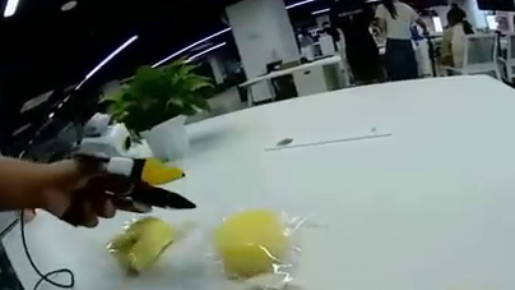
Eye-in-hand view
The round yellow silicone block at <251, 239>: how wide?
Somewhere near 7.6 cm.
